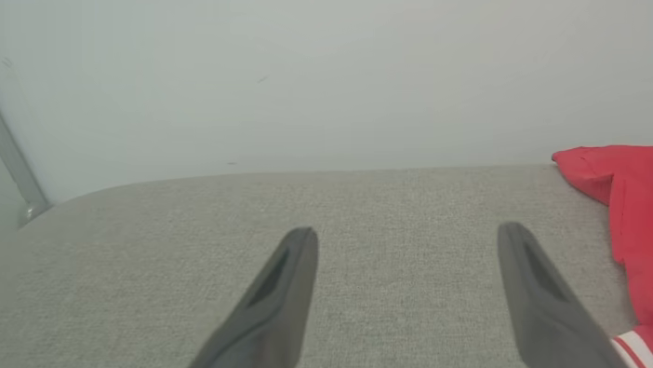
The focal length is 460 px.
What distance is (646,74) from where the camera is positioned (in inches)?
19.10

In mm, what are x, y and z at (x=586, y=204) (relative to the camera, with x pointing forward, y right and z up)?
(321, 198, -15)

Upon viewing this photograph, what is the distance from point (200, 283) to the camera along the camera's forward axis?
1.025 ft

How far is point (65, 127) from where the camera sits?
67.6 cm

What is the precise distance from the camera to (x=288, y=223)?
0.362 metres

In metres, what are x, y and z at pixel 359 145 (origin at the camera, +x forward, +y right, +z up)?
(0.606, 0.043, 0.049)

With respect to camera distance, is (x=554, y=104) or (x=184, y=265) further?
(x=554, y=104)

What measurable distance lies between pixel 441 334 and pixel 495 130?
38.7 centimetres

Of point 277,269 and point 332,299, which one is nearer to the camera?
point 277,269

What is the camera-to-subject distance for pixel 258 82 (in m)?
0.591

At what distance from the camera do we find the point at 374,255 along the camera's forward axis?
0.306 meters

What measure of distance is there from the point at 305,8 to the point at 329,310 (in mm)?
380

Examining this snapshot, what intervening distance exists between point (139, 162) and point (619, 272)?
614 mm

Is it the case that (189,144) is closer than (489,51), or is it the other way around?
(489,51)

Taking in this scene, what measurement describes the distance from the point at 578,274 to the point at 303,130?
41.9 cm

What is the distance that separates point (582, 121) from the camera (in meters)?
0.528

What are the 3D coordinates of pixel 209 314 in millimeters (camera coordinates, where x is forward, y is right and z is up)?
(284, -67, -77)

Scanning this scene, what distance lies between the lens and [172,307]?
0.977 ft

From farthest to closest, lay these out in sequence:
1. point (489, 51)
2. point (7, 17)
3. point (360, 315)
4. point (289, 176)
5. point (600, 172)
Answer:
point (7, 17) > point (489, 51) > point (289, 176) > point (600, 172) > point (360, 315)

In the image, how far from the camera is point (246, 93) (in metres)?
0.602

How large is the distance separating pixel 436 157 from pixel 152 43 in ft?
1.197

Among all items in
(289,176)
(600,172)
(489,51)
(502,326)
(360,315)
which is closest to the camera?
(502,326)

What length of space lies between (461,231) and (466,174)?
3.85 inches
